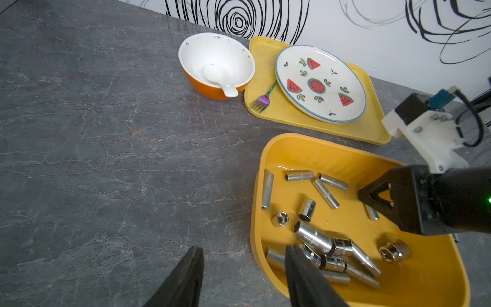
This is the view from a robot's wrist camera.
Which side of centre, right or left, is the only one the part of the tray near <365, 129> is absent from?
left
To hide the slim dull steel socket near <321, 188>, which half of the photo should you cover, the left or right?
right
